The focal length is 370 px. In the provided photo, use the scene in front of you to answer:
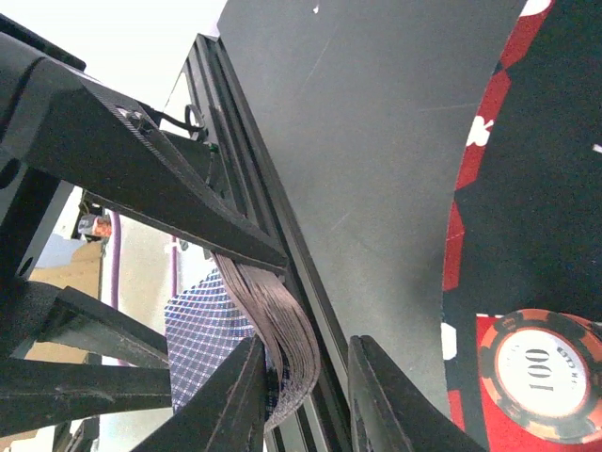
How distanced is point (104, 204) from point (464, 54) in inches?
7.23

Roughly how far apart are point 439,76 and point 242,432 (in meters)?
0.194

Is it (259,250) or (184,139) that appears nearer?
(259,250)

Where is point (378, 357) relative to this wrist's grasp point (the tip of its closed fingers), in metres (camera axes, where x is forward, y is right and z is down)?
(-0.018, 0.014, -0.006)

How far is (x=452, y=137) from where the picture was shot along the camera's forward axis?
18.1 centimetres

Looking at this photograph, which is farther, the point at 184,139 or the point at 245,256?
the point at 184,139

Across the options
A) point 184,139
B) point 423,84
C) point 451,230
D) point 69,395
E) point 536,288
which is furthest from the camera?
point 184,139

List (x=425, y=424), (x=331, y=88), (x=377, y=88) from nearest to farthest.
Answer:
(x=425, y=424) → (x=377, y=88) → (x=331, y=88)

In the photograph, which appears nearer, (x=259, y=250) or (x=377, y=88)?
(x=259, y=250)

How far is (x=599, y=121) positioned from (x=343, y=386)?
172 mm

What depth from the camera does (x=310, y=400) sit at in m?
0.224

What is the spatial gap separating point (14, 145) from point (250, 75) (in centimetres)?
35.6

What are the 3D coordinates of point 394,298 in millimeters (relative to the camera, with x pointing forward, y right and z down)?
(191, 51, 37)

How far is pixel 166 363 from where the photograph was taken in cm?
12.8

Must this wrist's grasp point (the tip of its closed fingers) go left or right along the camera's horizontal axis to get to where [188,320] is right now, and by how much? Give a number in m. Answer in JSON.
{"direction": "left", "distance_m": 0.041}

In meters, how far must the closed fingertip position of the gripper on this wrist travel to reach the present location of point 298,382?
0.009

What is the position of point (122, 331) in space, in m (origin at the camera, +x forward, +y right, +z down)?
(0.130, -0.062, 0.037)

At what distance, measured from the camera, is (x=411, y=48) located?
21.6 centimetres

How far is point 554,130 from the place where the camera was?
144 millimetres

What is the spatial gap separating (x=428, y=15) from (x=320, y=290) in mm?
177

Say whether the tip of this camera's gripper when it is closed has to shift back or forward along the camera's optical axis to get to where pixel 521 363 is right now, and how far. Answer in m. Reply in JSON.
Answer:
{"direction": "forward", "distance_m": 0.029}

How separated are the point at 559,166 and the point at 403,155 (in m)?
0.078

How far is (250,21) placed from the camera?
425 mm

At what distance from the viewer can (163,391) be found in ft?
0.366

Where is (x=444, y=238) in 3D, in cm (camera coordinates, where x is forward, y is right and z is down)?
(17.4, 7.0, 0.5)

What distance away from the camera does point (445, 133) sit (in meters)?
0.186

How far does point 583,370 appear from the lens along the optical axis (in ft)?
0.366
